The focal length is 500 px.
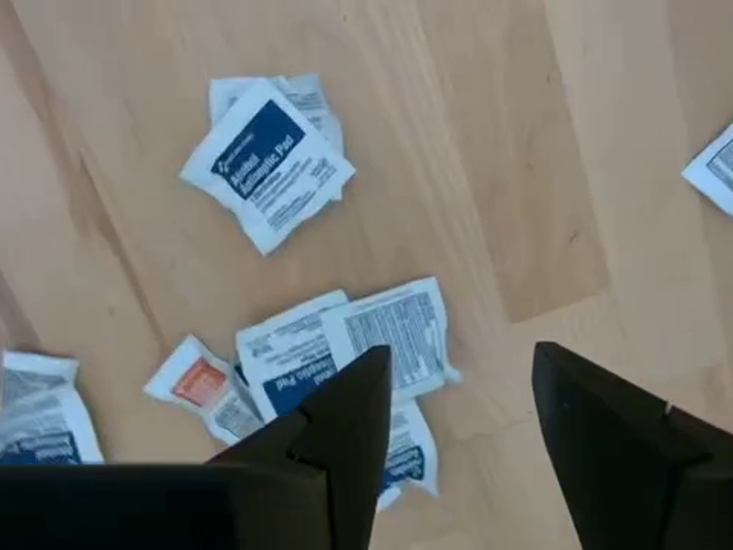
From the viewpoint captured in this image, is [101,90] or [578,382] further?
[101,90]

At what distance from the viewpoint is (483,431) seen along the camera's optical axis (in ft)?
0.727

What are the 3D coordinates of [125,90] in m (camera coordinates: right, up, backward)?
(-0.090, 0.069, -0.193)

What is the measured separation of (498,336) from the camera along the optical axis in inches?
8.36

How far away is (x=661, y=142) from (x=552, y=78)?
2.23 inches

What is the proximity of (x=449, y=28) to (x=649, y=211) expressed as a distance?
11.5cm

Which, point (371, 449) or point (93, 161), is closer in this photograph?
point (371, 449)

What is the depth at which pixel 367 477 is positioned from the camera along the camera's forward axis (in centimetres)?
7.8

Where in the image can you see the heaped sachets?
[335, 359]

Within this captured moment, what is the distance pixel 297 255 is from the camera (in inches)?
8.08

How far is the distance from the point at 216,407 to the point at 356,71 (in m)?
0.150

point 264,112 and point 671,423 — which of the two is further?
point 264,112

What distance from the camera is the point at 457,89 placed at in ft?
0.632

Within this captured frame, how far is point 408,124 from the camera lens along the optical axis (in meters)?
0.195

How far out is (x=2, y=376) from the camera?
211 mm

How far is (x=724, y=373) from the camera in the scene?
0.724ft

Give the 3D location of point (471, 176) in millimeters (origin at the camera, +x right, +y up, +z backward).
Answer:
(43, 40, -199)

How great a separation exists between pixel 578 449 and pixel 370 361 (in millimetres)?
39
